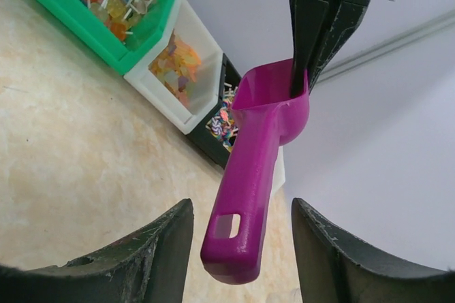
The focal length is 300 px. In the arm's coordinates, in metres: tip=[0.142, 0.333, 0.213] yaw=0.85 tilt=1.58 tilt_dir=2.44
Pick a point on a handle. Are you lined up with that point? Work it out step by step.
Handle: at (247, 197)
Where the gripper would land if lowered straight down: (242, 205)
Gap right in the picture ~ -0.016 m
Gap up in the picture ~ -0.009 m (measured parallel to the ground, though from here the point appears above the landing spot)
Picture right, in the arm's axes = (cos(yaw), sin(yaw)) = (cos(0.85), sin(0.85)) = (0.660, 0.751)
Picture up, in the arm's axes = (-sin(yaw), cos(yaw)) = (-0.751, 0.660)
Move = gap right * picture right + gap up * picture up = -0.016 * (0.660, 0.751) + (-0.009) * (-0.751, 0.660) = (-0.004, -0.018) m
Goal = tip + move = (0.142, 0.333) + (-0.004, -0.018) = (0.138, 0.315) m
Length of the move = sqrt((-0.004)**2 + (-0.018)**2) = 0.018 m
Lined up (within 0.02 m)? 0.018 < 0.02, so yes
